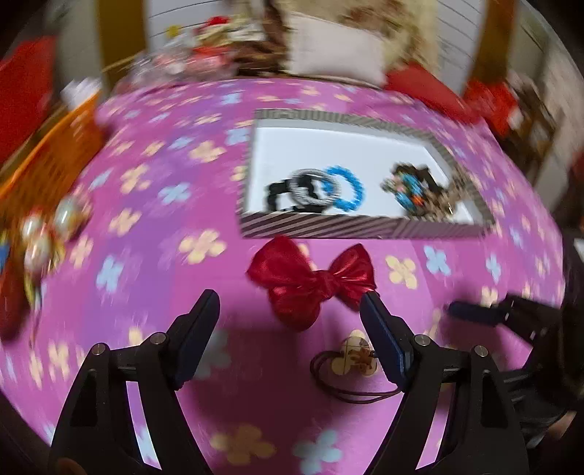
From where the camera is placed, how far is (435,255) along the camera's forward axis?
0.704ft

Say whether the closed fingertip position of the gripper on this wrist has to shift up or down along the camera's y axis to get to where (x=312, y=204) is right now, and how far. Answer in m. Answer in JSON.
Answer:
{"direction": "up", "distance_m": 0.070}

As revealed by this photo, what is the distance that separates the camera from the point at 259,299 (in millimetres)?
179

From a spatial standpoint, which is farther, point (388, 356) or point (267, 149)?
point (267, 149)

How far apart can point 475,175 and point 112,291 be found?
62.0cm

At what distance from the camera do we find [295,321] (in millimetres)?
146

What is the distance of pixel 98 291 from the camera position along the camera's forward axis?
0.16m

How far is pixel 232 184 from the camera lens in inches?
10.09

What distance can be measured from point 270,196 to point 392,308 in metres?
0.16

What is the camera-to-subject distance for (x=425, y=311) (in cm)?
17.6

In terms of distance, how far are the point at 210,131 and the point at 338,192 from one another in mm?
246

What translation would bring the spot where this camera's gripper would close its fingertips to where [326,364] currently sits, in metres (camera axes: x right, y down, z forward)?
(0.028, 0.060, 0.019)

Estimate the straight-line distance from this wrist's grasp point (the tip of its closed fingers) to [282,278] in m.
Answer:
0.04

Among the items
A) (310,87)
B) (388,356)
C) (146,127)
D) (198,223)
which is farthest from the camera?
(310,87)

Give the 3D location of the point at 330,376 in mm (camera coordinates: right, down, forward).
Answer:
(31, 103, 144)

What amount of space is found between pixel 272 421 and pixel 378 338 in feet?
0.35

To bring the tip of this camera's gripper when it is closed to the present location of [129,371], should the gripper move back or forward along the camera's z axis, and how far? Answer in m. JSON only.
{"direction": "back", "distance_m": 0.074}

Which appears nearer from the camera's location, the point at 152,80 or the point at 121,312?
the point at 121,312

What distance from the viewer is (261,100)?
42.5 cm

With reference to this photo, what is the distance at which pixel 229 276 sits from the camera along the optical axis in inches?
7.44

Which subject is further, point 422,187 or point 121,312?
point 422,187

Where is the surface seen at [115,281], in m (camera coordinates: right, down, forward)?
(-0.172, 0.042, 0.173)

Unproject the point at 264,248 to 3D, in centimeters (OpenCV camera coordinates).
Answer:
(-2.0, 0.7, 18.0)

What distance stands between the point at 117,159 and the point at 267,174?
0.28 m

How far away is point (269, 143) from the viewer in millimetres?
308

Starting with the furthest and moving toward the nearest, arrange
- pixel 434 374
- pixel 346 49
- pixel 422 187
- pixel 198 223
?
pixel 346 49
pixel 422 187
pixel 198 223
pixel 434 374

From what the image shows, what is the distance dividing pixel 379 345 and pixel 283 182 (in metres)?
0.19
